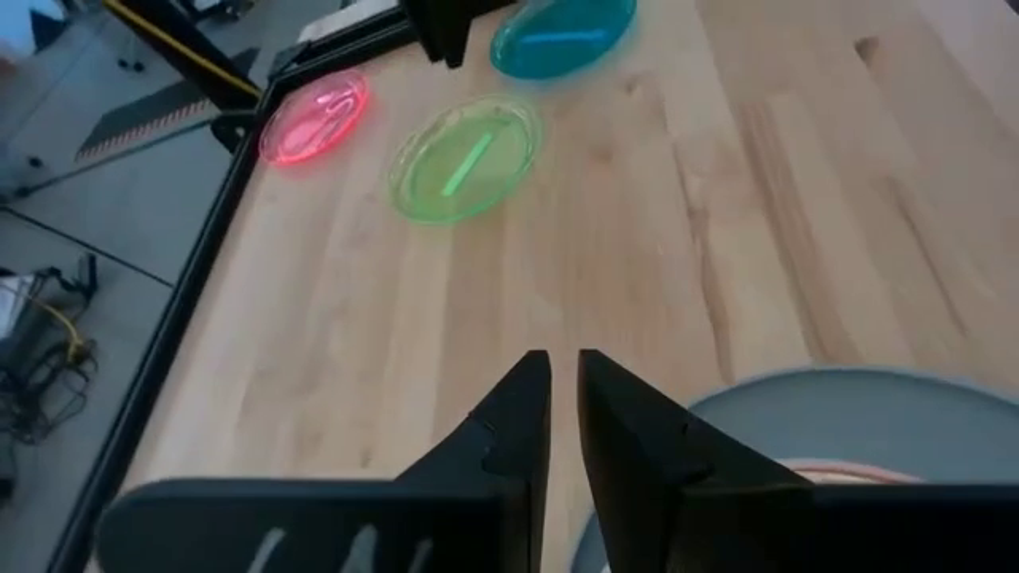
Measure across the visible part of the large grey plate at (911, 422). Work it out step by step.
Real span ~ 4.9 cm
Edges: (851, 461), (865, 368)
Apparent span = sqrt((865 - 851)**2 + (461 - 368)**2) = 94 px
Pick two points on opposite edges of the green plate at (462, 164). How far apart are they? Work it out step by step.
Real span ~ 16.1 cm
Edges: (400, 211), (533, 109)
Apparent span = sqrt((533 - 400)**2 + (211 - 109)**2) = 168 px
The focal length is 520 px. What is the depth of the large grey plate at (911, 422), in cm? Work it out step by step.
Distance = focal length * real span / apparent span = 520 * 4.9 / 94 = 27.1 cm
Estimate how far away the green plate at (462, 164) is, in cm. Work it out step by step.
Distance = focal length * real span / apparent span = 520 * 16.1 / 168 = 49.8 cm
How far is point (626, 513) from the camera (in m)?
0.077
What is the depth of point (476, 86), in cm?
55.7
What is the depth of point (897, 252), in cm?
30.2
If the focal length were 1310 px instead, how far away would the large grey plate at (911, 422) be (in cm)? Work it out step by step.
Distance = focal length * real span / apparent span = 1310 * 4.9 / 94 = 68.3 cm
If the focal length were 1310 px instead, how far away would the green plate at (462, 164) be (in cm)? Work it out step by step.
Distance = focal length * real span / apparent span = 1310 * 16.1 / 168 = 125.5 cm
